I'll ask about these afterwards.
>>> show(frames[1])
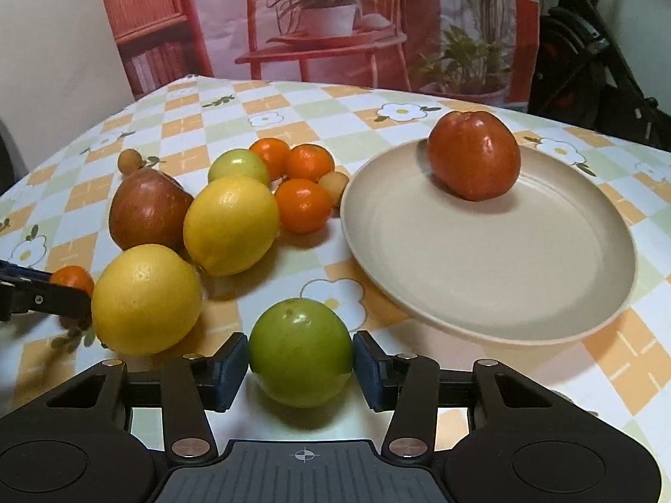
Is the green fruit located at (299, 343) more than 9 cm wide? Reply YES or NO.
NO
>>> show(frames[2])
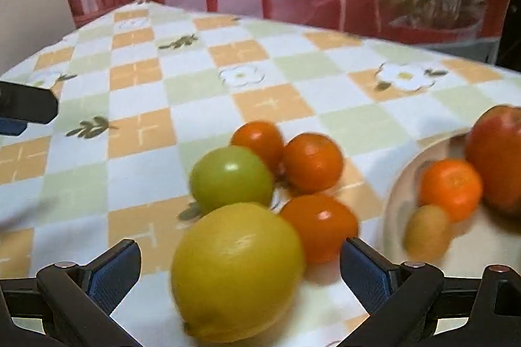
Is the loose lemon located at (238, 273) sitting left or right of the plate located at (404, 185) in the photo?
left
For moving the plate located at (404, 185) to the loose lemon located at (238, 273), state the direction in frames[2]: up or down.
down
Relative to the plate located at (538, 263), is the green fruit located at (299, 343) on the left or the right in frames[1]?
left
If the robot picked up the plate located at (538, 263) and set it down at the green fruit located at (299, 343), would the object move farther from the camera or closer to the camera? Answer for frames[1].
closer
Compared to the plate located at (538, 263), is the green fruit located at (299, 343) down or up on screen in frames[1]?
down
